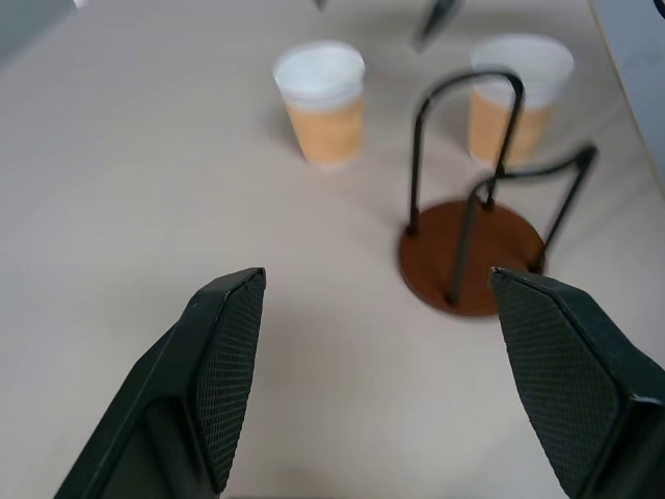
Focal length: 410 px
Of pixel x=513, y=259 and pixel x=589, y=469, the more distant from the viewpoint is pixel x=513, y=259.
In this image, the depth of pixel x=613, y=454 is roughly 61 mm.
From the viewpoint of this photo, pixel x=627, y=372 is 61 mm away.
